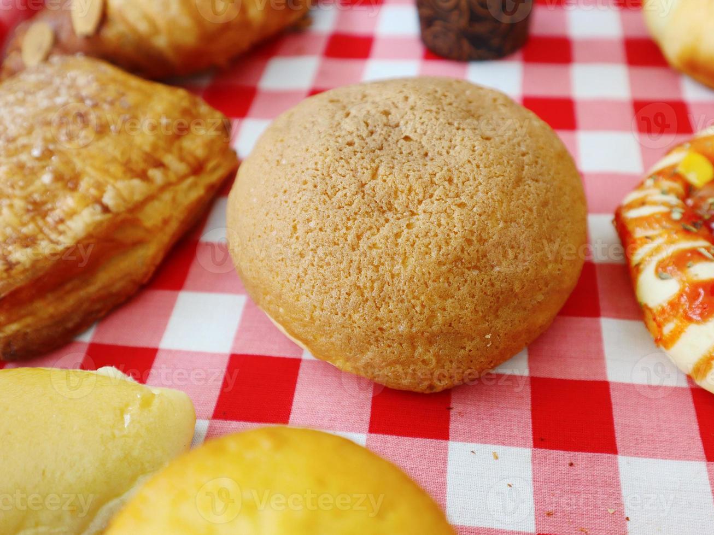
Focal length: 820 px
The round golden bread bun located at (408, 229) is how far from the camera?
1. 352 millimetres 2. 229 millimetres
2.
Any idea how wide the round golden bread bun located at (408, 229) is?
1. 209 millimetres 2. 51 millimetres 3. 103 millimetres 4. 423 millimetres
3.
